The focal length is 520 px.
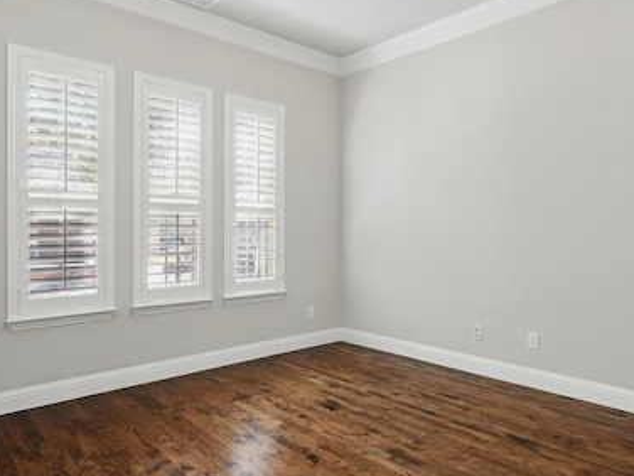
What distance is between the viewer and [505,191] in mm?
3934

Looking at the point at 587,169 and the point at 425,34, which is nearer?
the point at 587,169

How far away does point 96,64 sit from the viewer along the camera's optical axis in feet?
12.6

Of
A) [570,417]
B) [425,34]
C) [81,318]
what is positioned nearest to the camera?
[570,417]

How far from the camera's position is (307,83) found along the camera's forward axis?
16.9 feet

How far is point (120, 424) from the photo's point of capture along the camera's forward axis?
3.29m

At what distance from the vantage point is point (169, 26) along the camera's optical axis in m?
4.23

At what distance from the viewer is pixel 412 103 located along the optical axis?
184 inches

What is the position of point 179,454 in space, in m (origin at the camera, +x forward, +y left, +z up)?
(2.84, 0.70, -1.13)

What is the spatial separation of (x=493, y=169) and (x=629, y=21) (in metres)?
1.35

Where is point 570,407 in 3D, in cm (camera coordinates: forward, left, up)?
(333, -168, -112)

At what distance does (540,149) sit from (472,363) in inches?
69.8

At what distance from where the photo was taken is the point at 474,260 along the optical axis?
4169 mm

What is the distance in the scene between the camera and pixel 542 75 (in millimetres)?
3682

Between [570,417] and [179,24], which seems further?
[179,24]

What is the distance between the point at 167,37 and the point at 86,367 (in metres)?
2.54

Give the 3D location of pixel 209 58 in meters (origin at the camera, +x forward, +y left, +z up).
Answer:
(4.46, 0.88, 1.50)

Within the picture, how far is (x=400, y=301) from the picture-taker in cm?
482

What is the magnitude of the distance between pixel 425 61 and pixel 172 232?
2603 mm

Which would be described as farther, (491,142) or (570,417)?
(491,142)

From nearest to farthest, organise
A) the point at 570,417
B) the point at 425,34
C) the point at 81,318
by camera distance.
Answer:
the point at 570,417 < the point at 81,318 < the point at 425,34

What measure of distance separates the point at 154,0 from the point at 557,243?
3510 mm

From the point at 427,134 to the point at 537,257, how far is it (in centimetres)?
148
